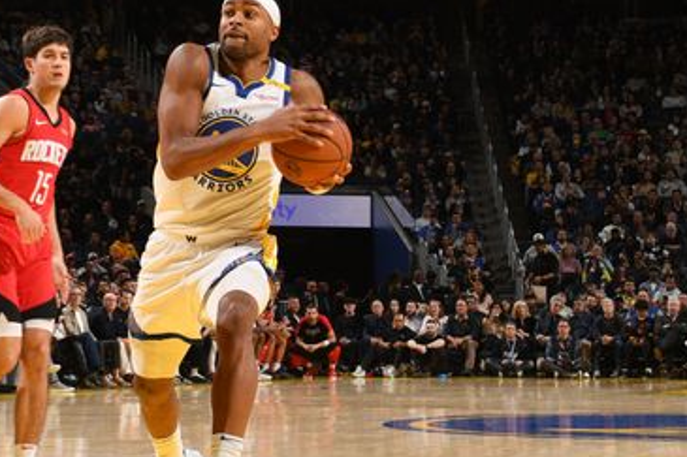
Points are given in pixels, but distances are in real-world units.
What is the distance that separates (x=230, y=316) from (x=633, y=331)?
726 inches

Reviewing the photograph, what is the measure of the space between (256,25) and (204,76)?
0.98 ft

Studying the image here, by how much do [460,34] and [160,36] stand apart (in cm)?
675

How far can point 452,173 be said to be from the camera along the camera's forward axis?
30.1 m

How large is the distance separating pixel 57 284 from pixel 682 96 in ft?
86.0

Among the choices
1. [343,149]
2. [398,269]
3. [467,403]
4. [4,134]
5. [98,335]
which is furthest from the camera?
[398,269]

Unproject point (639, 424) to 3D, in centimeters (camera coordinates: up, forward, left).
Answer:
(-158, 1308, -238)

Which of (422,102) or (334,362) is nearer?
(334,362)

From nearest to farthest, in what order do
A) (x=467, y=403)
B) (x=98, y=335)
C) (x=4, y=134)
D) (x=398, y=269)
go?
(x=4, y=134) < (x=467, y=403) < (x=98, y=335) < (x=398, y=269)

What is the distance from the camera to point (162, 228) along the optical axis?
6315 millimetres

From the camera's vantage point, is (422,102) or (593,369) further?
(422,102)

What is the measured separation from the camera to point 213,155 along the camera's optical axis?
567cm

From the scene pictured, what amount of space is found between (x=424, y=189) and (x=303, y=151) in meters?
24.2

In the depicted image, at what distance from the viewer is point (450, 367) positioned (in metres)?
24.0

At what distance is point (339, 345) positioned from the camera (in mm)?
24297

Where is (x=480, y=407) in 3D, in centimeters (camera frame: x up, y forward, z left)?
(-176, 1575, -134)

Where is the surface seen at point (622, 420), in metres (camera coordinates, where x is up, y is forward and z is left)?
(-1.62, 13.60, -2.33)

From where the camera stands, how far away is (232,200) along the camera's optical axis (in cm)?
620

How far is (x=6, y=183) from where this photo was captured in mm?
7750

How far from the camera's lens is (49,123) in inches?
309

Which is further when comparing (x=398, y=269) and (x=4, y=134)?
(x=398, y=269)

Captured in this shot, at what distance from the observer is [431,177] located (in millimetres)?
30462

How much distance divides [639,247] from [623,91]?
6.75 meters
